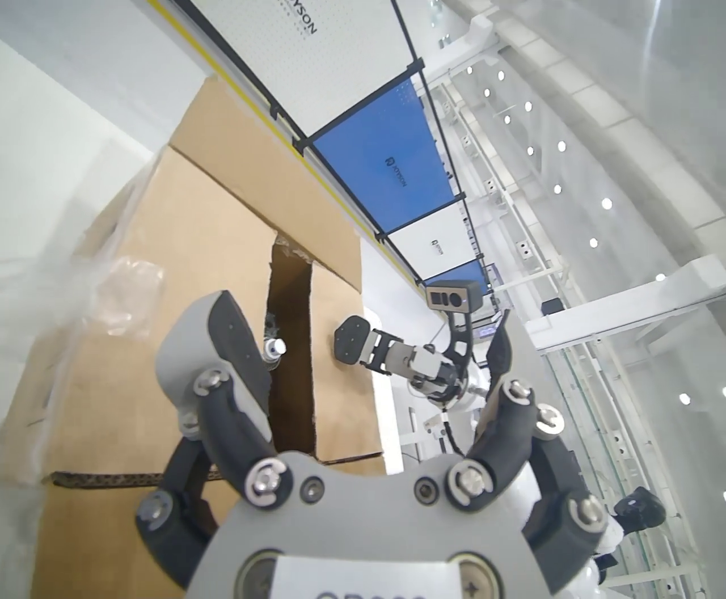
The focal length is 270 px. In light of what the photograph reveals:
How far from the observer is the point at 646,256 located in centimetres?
584.3

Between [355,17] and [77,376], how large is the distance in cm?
233.8

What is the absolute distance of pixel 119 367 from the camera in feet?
0.44

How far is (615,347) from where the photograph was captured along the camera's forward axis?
6443mm

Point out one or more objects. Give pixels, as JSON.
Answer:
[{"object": "white-capped bottle", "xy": [274, 349]}]

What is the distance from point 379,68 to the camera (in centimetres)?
187.6

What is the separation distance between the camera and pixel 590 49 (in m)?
5.41

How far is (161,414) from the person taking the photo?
0.14 metres

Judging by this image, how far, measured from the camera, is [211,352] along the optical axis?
7.5 cm

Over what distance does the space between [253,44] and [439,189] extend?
2.03 metres

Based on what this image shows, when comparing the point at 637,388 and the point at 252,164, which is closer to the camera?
the point at 252,164

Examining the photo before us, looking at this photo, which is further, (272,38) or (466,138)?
(466,138)

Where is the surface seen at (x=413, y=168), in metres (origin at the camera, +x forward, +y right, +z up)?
(2.662, 0.422, 1.294)

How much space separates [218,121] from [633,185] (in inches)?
347.31

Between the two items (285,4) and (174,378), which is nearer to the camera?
(174,378)

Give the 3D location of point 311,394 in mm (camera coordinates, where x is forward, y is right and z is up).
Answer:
(275, -60, -97)

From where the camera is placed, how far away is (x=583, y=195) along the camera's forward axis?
253.56 inches

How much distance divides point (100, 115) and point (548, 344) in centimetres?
758.7
